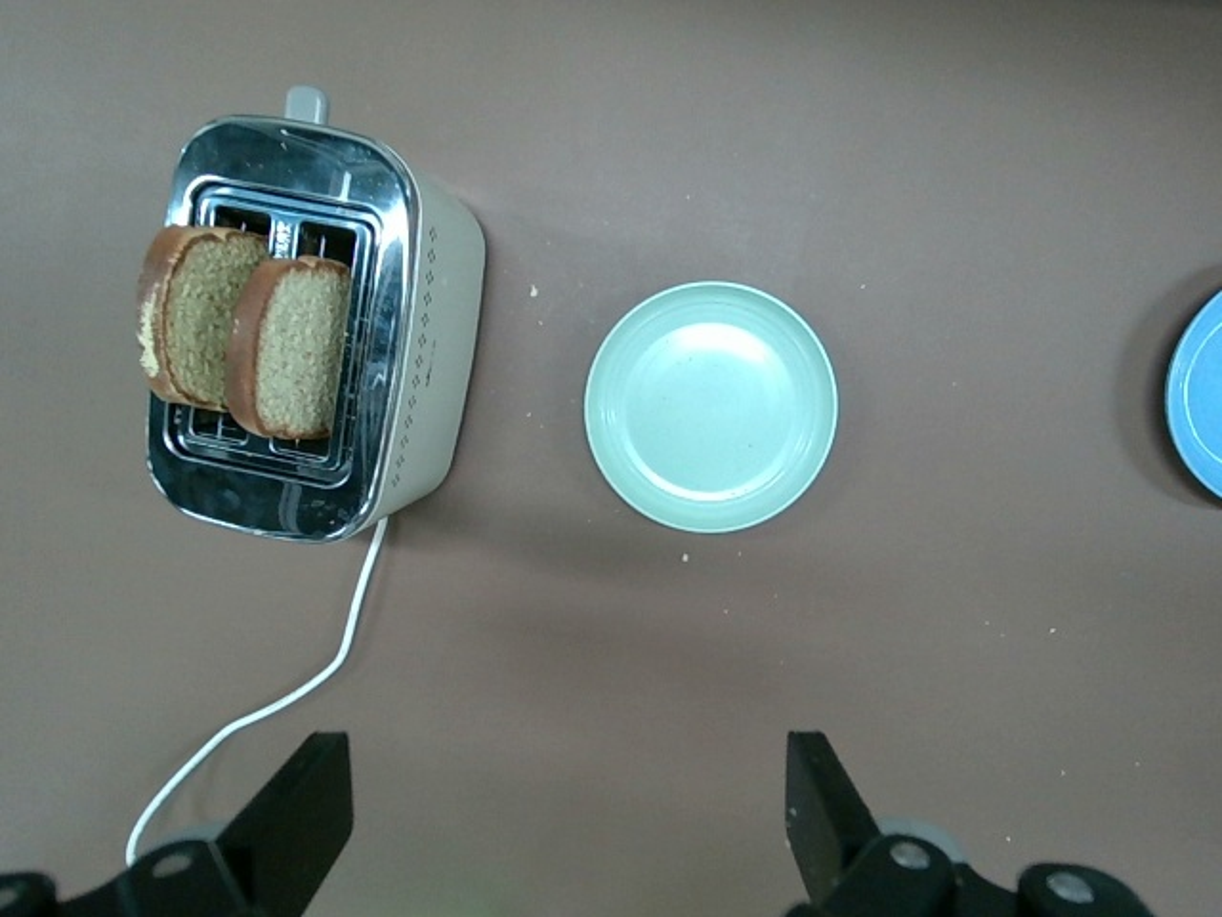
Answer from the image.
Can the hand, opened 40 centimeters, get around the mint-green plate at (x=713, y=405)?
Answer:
Yes
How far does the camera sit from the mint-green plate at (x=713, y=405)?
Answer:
60 centimeters or so.
